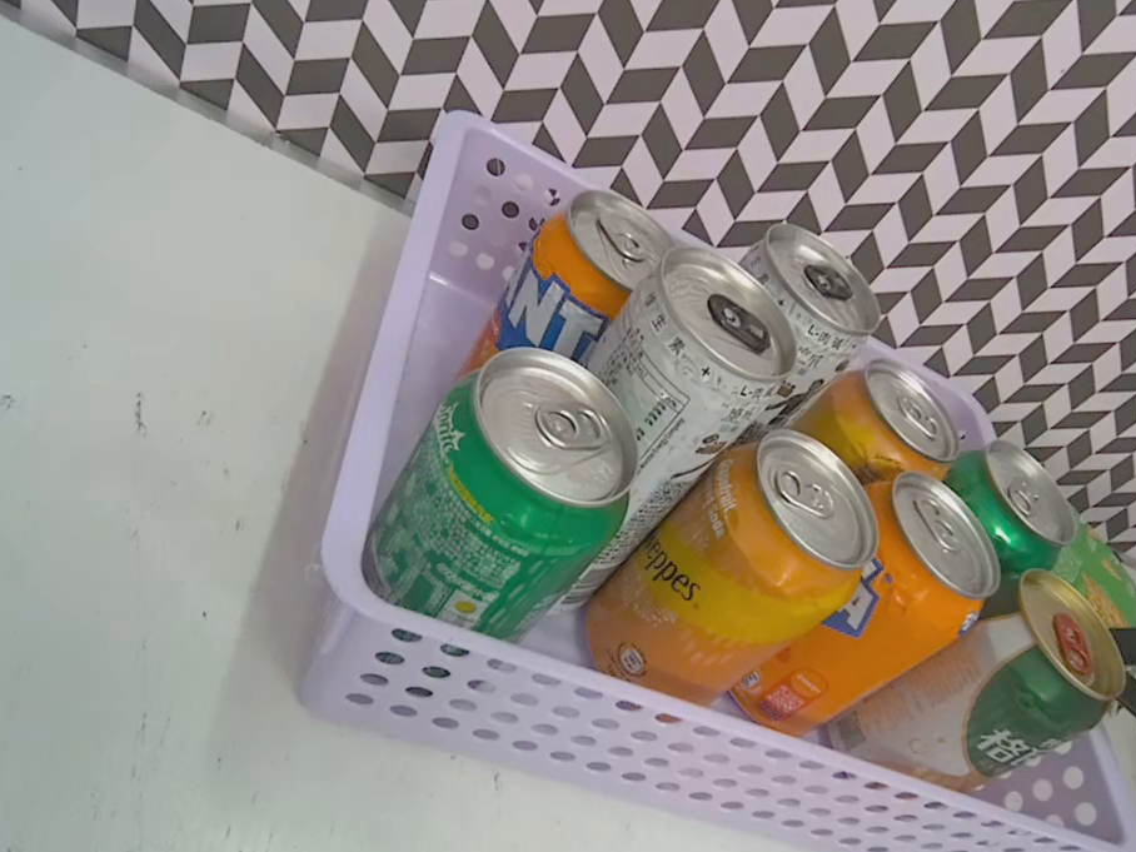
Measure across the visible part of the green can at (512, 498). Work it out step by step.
Real span ≈ 6.4 cm
Edge pixels: (418, 446), (601, 547)
Span in the image = √((601 − 418)² + (547 − 446)²) = 209 px
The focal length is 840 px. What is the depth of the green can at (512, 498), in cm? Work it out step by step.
Depth = focal length × real span / span in the image = 840 × 6.4 / 209 = 25.7 cm
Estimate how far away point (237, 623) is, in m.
0.29
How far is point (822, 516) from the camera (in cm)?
30.4
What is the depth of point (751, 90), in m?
0.43
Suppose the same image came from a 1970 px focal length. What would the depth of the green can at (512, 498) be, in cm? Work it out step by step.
Depth = focal length × real span / span in the image = 1970 × 6.4 / 209 = 60.3 cm
